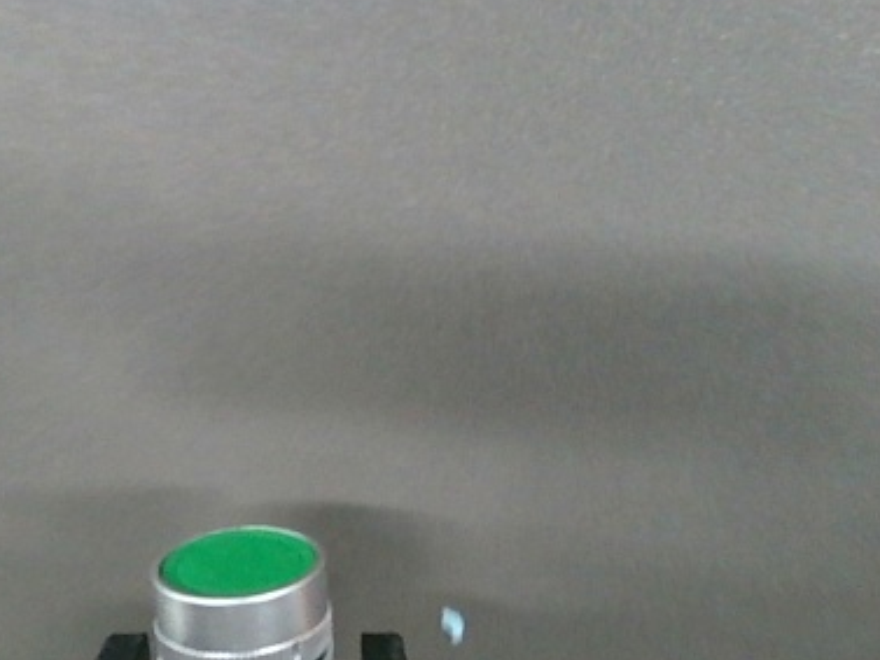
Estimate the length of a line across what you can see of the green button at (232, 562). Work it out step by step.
Actual size ≈ 2.4 cm
Edges: (162, 562), (316, 562)
Size in pixels = 316 - 162 = 154 px
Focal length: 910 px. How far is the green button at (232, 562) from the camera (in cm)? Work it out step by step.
Depth = focal length * actual size / size in pixels = 910 * 2.4 / 154 = 14.2 cm
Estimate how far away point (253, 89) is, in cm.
15.8
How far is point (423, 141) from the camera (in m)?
0.16
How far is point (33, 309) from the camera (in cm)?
17.1
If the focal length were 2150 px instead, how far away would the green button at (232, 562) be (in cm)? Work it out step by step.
Depth = focal length * actual size / size in pixels = 2150 * 2.4 / 154 = 33.5 cm
